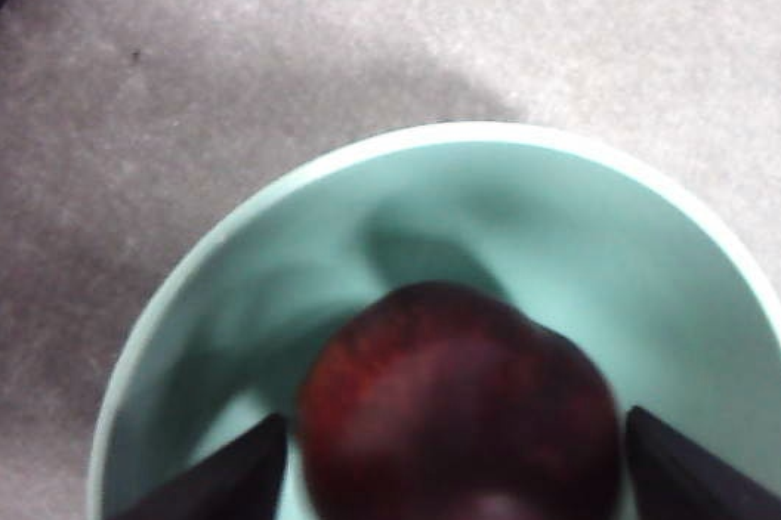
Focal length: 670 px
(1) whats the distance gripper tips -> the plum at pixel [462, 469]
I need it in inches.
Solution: 1.1
